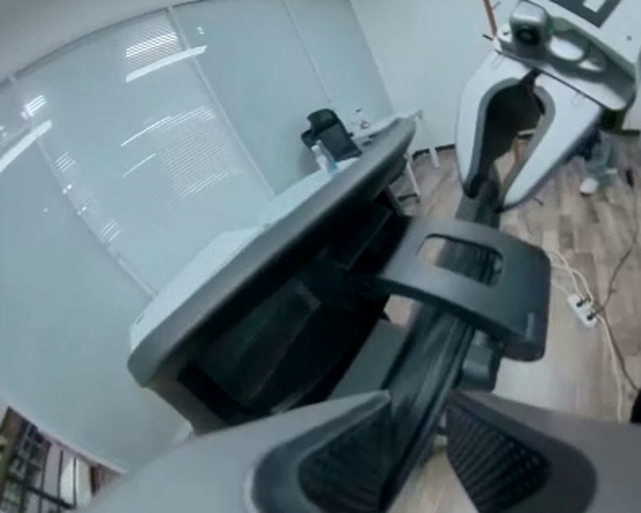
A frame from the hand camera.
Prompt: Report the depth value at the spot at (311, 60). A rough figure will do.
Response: It's 226 cm away.

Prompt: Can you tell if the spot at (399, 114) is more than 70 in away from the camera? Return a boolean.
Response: true

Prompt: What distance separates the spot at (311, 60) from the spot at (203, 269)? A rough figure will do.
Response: About 230 cm.

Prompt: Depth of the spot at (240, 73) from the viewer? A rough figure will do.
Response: The camera is 186 cm from the spot at (240, 73).

